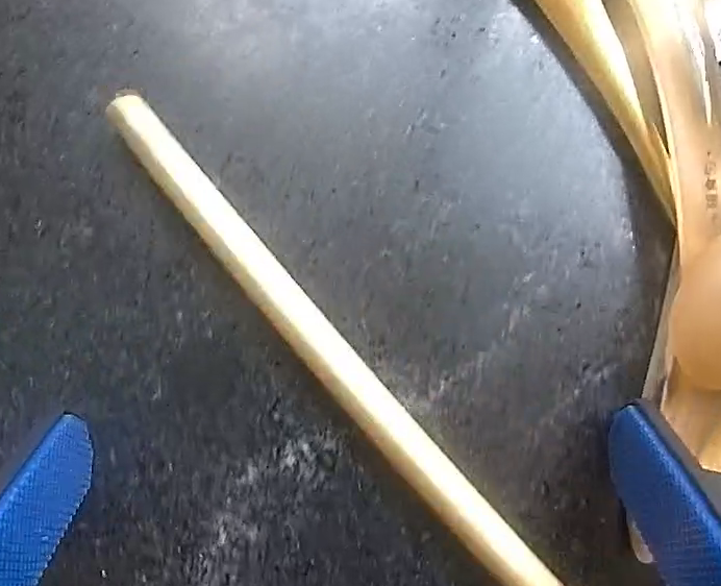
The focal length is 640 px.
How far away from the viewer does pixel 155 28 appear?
0.122 m

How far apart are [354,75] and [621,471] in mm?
89

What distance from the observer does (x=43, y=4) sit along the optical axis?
123 mm

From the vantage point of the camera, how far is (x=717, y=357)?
0.336 feet

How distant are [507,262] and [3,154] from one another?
4.10 inches

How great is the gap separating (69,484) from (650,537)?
0.097m

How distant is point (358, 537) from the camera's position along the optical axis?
0.107m

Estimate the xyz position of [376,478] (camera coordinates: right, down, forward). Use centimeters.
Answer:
(0.3, 3.2, 10.9)

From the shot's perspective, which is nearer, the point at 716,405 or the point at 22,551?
the point at 22,551

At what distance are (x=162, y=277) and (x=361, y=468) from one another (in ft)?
0.162

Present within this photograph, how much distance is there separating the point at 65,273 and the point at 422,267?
0.067 m

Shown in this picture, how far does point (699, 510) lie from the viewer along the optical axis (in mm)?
78

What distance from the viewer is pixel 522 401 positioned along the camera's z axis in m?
0.111

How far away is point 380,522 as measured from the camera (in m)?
0.107

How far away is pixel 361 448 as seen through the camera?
109 mm

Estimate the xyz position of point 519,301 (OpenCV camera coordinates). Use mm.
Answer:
(29, 2, 113)

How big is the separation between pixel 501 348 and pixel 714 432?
4.5 cm

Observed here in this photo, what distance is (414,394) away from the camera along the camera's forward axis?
0.364 ft

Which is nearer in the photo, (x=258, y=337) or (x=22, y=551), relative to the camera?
(x=22, y=551)

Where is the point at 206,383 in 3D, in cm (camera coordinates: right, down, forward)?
(-2.7, 1.6, 11.1)
